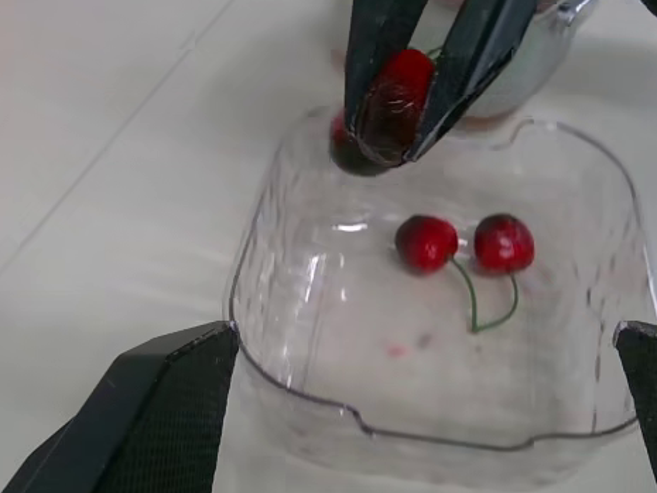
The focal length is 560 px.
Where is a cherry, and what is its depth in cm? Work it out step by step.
Position in the image: (424, 240)
Opposite edges: (405, 221), (446, 262)
Size in the image = sqrt((446 - 405)**2 + (262 - 221)**2) = 58 px
Real size ~ 2.9 cm
Distance from the camera = focal length * real size / size in the image = 560 * 2.9 / 58 = 28.0 cm
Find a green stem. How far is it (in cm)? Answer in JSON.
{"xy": [478, 327], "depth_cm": 27.4}
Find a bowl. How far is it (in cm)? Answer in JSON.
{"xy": [373, 376], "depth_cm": 25.4}
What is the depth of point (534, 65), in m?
0.33
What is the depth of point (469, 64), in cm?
13.4
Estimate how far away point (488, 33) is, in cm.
13.2
